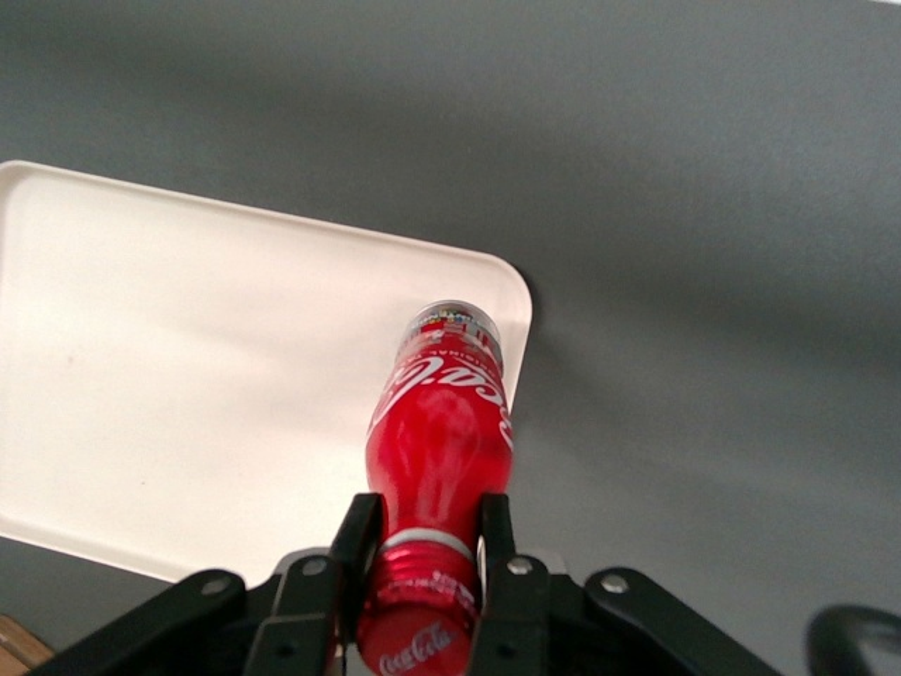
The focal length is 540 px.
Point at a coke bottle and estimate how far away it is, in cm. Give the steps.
Position in the image: (437, 451)
Opposite edges: (369, 486), (503, 492)
Span in the image = sqrt((503 - 369)^2 + (492 - 486)^2) = 134 px
True span ≈ 3.9 cm
Depth = focal length * true span / span in the image = 540 * 3.9 / 134 = 15.7 cm
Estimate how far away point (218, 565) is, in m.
0.38
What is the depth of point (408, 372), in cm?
19.8
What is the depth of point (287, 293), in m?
0.35
